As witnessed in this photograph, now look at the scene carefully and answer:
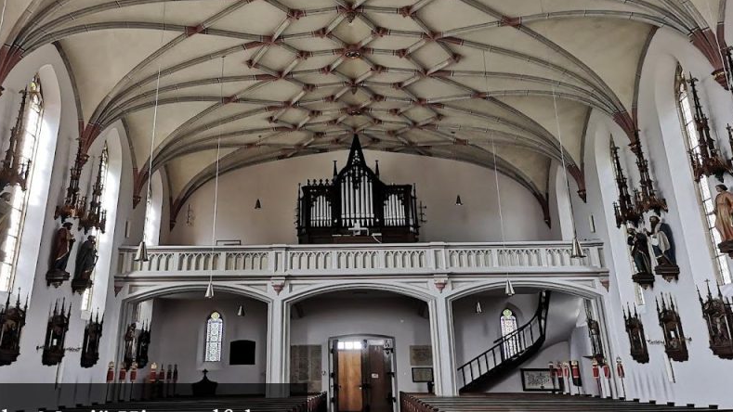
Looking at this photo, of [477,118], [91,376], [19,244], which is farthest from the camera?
[477,118]

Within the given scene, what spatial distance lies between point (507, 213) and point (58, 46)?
15.2 meters

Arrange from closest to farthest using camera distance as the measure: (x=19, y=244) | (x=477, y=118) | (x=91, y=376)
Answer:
(x=19, y=244) < (x=91, y=376) < (x=477, y=118)

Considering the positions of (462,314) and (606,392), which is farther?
(462,314)

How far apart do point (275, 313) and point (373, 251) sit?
325 centimetres

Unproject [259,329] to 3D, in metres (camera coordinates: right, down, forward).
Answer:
(-3.76, 4.35, 20.51)

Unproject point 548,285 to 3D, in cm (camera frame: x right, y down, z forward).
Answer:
(505, 221, 1667)

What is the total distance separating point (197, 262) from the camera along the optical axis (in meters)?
16.4

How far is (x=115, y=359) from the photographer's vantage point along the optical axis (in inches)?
610

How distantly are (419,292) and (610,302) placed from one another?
16.8 feet

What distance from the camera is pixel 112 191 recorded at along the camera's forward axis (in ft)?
51.6

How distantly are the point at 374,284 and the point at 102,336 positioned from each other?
24.3ft

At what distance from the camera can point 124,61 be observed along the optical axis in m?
13.1

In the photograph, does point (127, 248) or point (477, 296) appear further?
point (477, 296)

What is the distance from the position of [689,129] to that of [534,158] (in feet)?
26.2

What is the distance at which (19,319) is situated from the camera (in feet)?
35.7

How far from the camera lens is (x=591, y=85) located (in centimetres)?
1424

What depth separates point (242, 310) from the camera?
65.4 feet

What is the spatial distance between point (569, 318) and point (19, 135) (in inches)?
656

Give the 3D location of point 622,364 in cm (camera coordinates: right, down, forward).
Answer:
(662, 409, 1564)

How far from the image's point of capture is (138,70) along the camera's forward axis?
13.4 meters

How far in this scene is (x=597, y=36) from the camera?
43.1ft
